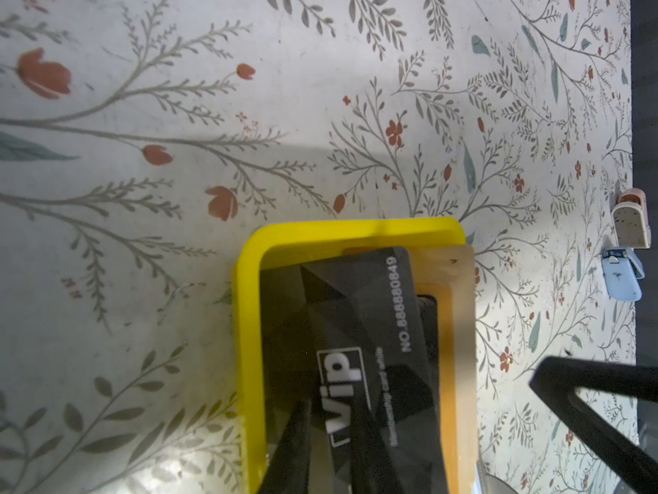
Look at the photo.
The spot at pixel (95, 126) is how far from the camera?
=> 8.9 cm
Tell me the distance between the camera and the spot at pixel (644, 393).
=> 11.8 cm
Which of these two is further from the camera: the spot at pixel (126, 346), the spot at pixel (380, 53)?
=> the spot at pixel (380, 53)
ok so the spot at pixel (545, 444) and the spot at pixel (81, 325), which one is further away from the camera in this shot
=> the spot at pixel (545, 444)
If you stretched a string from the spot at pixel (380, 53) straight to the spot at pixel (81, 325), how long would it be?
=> 16.2 cm
